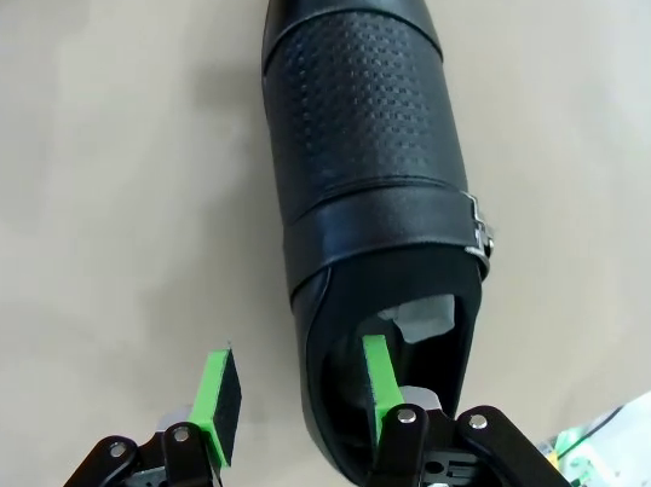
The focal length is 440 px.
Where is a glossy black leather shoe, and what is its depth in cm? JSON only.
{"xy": [389, 244], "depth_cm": 14.5}
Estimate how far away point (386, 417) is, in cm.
10.0
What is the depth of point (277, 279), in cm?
23.5
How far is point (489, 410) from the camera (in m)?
0.096
